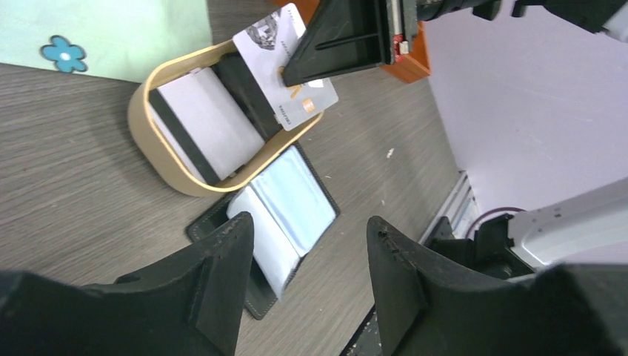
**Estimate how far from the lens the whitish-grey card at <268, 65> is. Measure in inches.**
9.8 in.

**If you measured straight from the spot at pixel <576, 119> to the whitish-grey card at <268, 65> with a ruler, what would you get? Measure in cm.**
64.4 cm.

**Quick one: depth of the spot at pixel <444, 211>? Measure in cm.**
63.3 cm.

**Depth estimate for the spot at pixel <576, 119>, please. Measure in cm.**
60.3 cm.

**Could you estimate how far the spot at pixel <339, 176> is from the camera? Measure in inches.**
16.0 in.

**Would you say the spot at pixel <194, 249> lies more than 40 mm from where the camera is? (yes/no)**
Yes.

